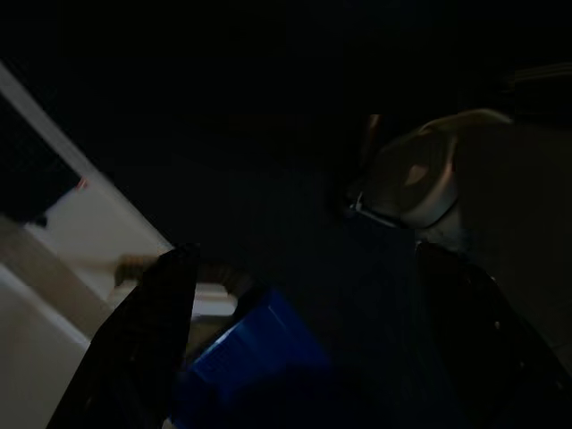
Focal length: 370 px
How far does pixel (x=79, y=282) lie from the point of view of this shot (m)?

0.611 metres

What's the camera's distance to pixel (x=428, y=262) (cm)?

10.0 centimetres

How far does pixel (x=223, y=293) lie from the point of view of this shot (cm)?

61.1 centimetres

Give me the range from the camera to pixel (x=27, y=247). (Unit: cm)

58.3 centimetres

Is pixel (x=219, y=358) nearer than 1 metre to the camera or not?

yep

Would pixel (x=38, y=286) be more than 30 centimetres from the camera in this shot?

yep

